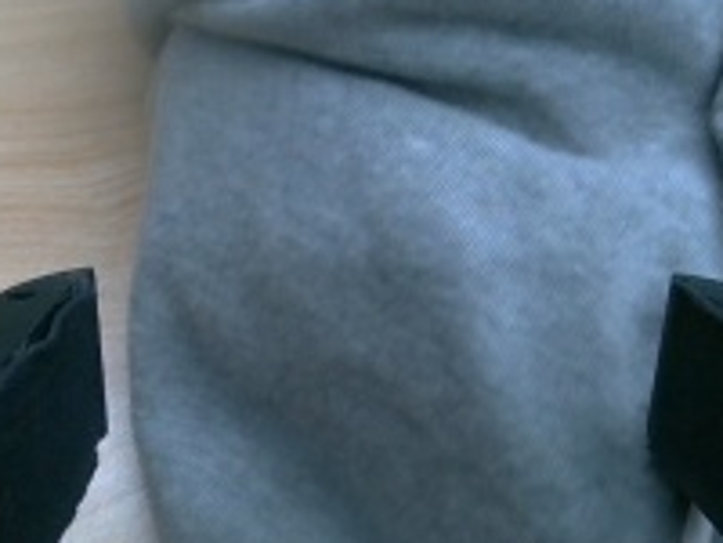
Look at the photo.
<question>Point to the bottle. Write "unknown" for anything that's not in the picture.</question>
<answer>unknown</answer>
